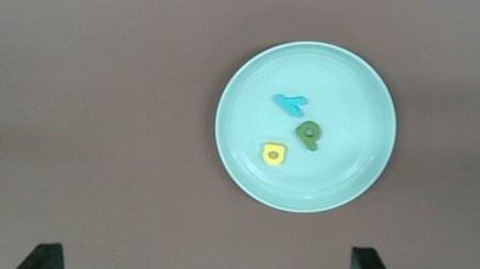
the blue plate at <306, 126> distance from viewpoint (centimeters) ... 55.7
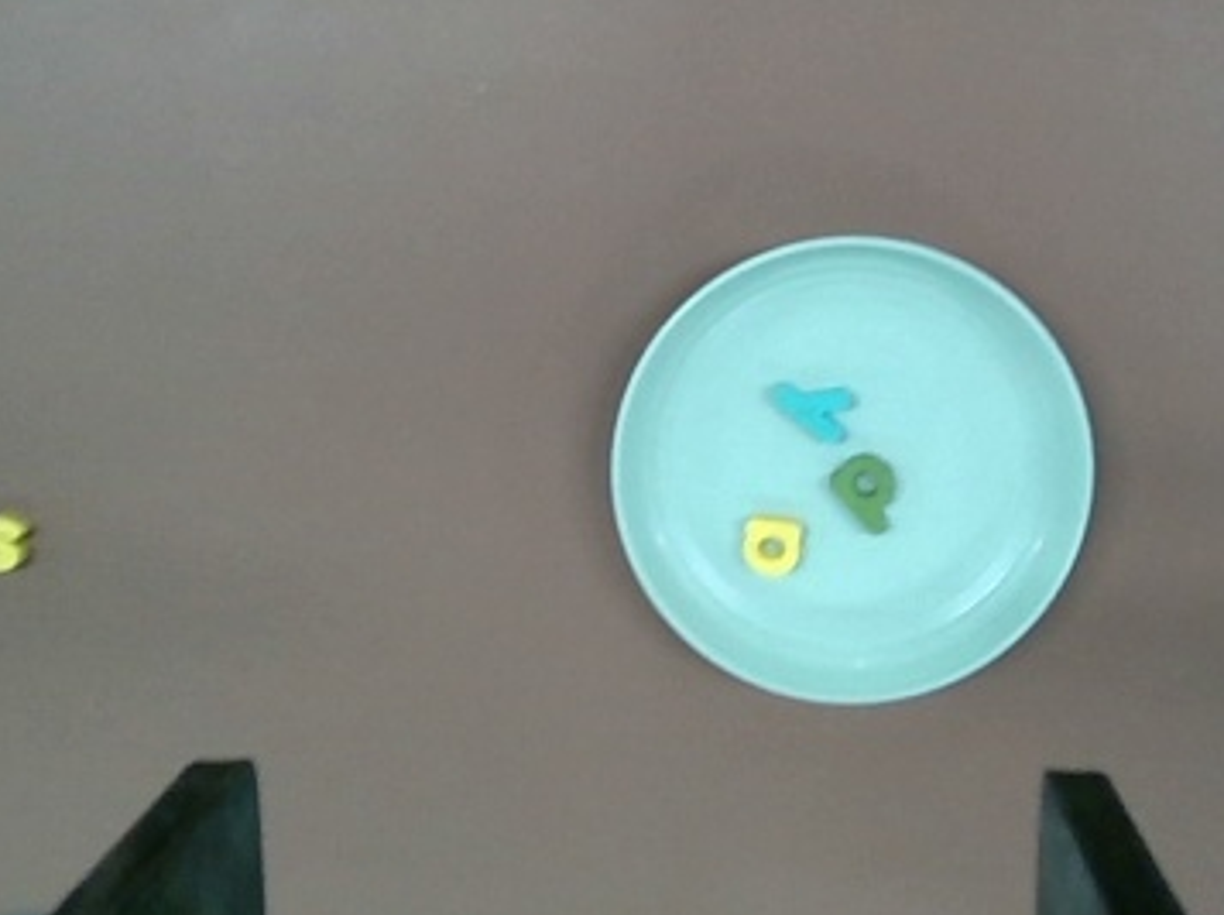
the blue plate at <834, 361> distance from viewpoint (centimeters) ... 56.4
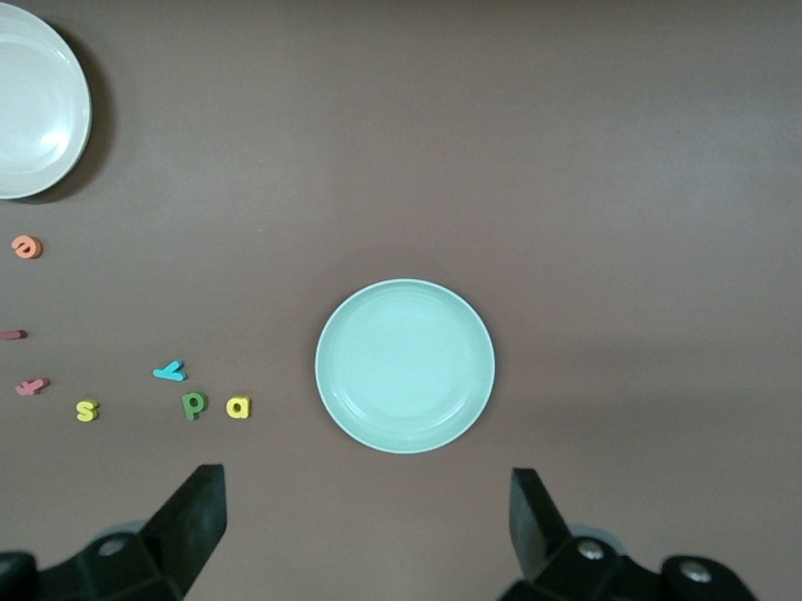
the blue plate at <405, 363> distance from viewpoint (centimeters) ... 55.7
